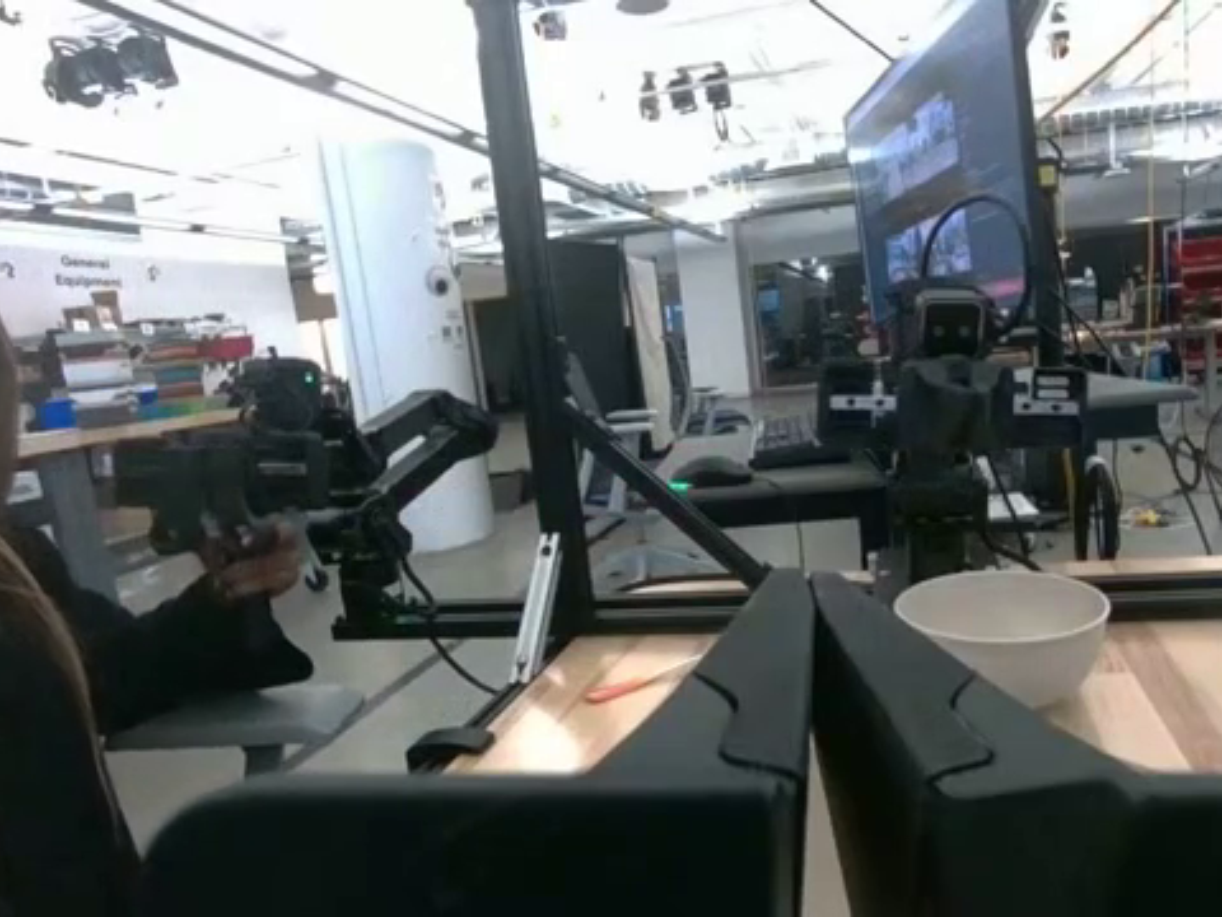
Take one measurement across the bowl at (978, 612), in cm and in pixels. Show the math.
Real span ≈ 12.8 cm
Opposite edges: (948, 576), (1092, 666)
Span in pixels = √((1092 − 948)² + (666 − 576)²) = 170 px
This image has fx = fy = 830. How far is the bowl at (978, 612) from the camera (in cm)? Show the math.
Distance = focal length × real span / span in pixels = 830 × 12.8 / 170 = 62.5 cm
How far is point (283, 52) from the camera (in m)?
3.814
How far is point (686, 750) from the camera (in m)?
0.062
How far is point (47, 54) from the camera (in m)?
3.696
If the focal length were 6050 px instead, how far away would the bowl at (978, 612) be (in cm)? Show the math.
Distance = focal length × real span / span in pixels = 6050 × 12.8 / 170 = 455.5 cm
